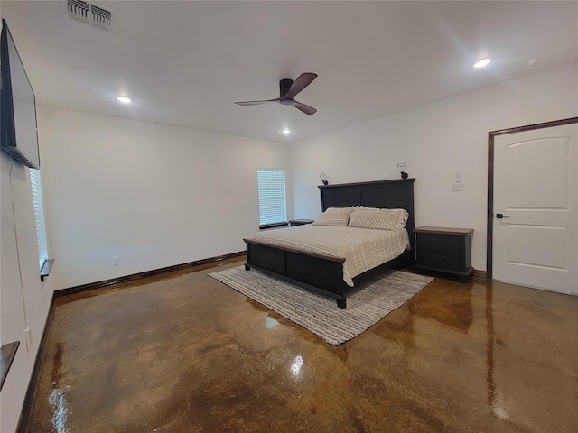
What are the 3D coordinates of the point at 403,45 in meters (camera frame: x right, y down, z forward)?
(1.05, -1.57, 2.21)

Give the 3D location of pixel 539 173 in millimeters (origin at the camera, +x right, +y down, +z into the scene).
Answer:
(3038, -520, 2908)

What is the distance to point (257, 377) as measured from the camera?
171 centimetres

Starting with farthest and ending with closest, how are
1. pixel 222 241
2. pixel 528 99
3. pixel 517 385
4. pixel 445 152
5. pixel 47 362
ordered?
pixel 222 241
pixel 445 152
pixel 528 99
pixel 47 362
pixel 517 385

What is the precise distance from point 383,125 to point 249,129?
2513 mm

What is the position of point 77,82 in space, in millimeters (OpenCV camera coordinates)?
(-2319, -1469, 2627)

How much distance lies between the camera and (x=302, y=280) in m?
3.15

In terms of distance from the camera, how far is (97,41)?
78.3 inches

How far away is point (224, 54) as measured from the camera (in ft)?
7.33

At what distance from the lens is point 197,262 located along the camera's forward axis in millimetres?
4672

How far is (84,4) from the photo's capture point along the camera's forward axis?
1623 mm

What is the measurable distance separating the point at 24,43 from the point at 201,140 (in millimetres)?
2749

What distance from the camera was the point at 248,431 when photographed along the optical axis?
1.32 m

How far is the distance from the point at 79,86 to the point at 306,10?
2.67m

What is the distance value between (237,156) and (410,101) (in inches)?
133

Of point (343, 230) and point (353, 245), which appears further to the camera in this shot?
point (343, 230)

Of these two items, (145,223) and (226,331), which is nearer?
(226,331)

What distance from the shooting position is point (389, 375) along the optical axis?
5.49 feet

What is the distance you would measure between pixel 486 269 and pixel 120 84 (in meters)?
5.25

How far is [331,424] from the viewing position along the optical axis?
1338 mm

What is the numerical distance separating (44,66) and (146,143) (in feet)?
5.81

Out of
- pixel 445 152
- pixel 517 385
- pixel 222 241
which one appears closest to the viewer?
pixel 517 385

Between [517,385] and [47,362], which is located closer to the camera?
[517,385]
